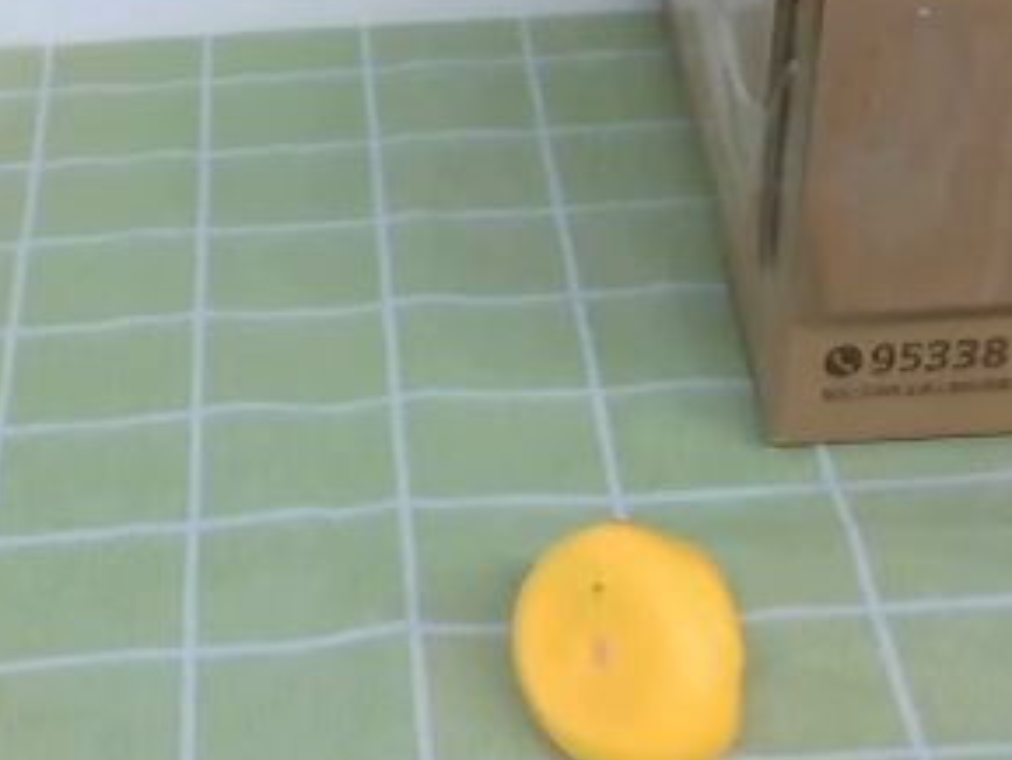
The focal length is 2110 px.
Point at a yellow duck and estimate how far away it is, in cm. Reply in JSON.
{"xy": [632, 649], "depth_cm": 41.7}
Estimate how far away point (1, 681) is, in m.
0.463
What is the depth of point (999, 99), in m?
0.428
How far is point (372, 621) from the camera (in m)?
0.468
